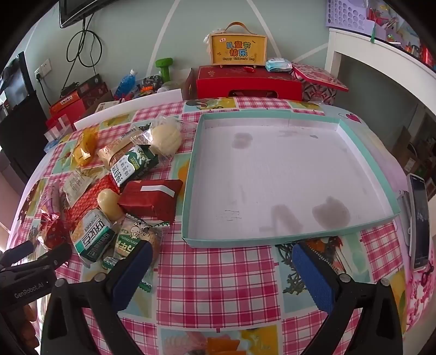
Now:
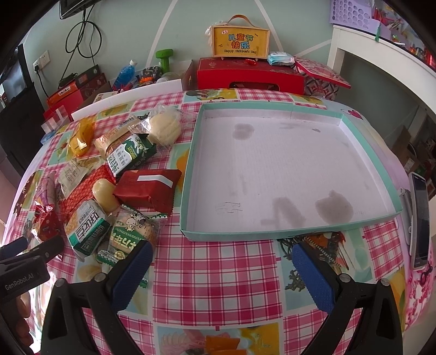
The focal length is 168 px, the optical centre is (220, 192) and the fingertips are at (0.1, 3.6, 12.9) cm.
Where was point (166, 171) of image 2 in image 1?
[168, 181]
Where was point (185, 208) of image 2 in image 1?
[187, 216]
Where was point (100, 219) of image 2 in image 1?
[105, 227]
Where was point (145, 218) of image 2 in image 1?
[149, 227]
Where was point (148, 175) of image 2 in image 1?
[151, 185]
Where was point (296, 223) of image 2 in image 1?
[294, 229]
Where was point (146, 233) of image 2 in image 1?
[150, 240]
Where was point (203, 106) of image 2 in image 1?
[203, 116]
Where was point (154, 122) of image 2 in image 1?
[155, 133]
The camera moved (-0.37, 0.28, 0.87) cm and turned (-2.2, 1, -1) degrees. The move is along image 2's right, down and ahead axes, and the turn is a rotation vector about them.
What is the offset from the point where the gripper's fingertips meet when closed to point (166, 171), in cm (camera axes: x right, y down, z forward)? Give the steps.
Match in image 1: (168, 181)
Lens distortion: small
Corrected for the turn = (168, 181) rotated by (2.2, -1, 1) degrees = (165, 173)
Disparity in y = 173 - 171 = 2 px, too small to triangulate
Depth ≈ 19.1 cm
Right of the camera ≈ -6.4 cm
Down from the camera ≈ -2.5 cm
From the fingertips = (right, down, depth) - fingertips = (-6.4, -2.5, 19.1) - (0.1, 3.6, 12.9) = (-6.5, -6.1, 6.2) cm
Between the fingers? no
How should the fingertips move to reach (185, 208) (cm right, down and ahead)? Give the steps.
Match in image 1: (187, 216)
Lens distortion: small
Corrected for the turn = (187, 216) rotated by (2.2, -1, 1) degrees = (184, 209)
Disparity in x = 184 - 185 = -1 px, too small to triangulate
Depth ≈ 17.2 cm
Right of the camera = (x - centre x) * depth / focal length = (185 - 220) * 17.2 / 168 = -3.6 cm
Down from the camera = (y - centre y) * depth / focal length = (208 - 192) * 17.2 / 168 = 1.6 cm
From the fingertips = (right, down, depth) - fingertips = (-3.6, 1.6, 17.2) - (0.1, 3.6, 12.9) = (-3.7, -2.0, 4.3) cm
Between the fingers? no
